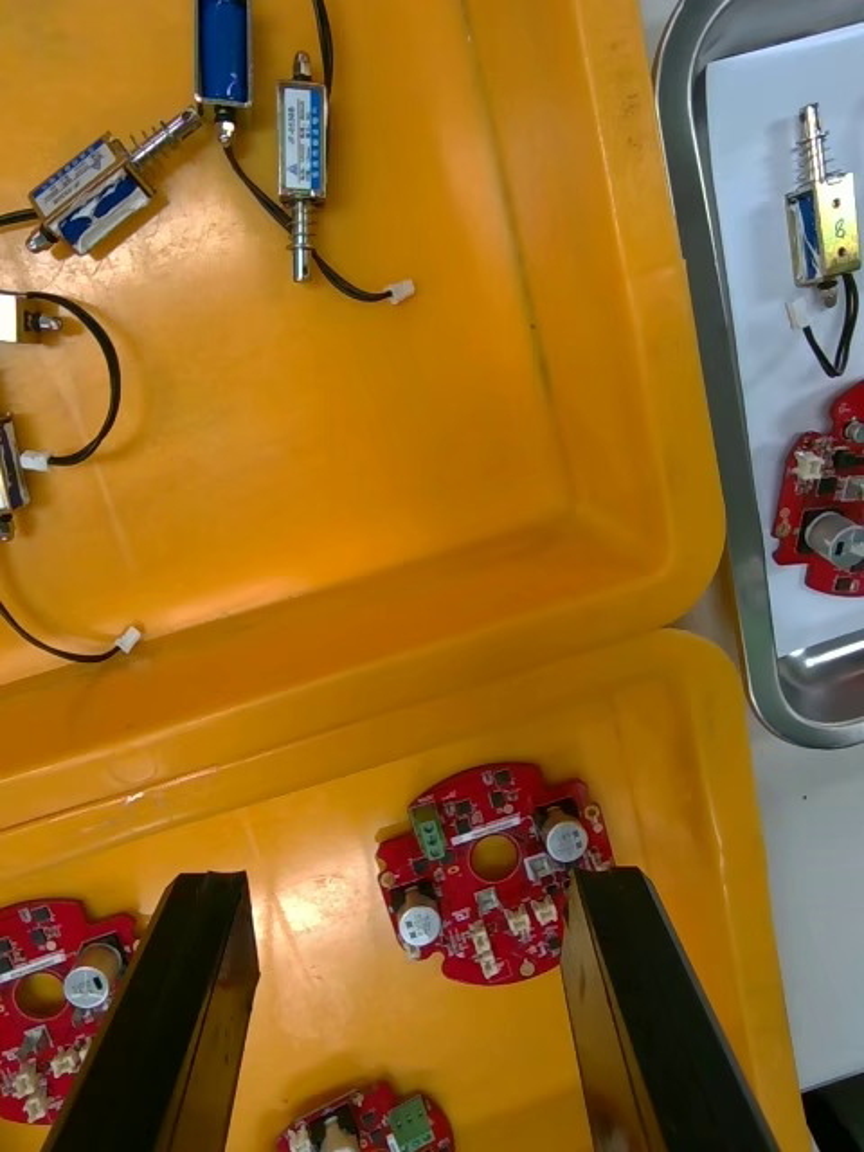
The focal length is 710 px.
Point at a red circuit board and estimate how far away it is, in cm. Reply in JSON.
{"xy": [513, 926], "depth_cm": 27.8}
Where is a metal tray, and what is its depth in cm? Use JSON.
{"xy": [819, 693], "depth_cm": 26.8}
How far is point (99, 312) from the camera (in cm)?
21.9
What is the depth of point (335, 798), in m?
0.27
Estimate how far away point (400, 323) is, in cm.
23.0
